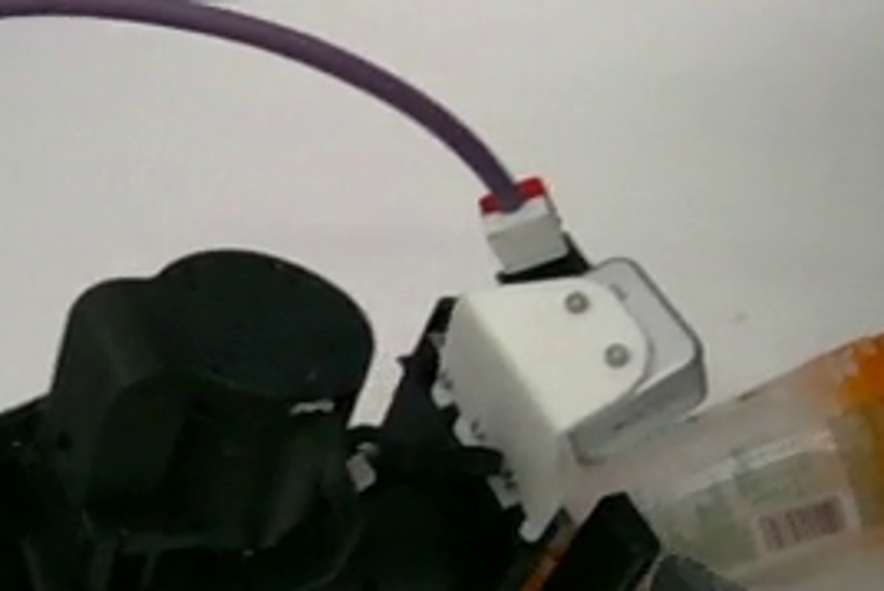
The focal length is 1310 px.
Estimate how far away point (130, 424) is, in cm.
27.4
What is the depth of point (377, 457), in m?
0.339
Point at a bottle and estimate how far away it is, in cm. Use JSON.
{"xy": [836, 450], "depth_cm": 41.2}
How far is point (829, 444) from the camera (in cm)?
41.3
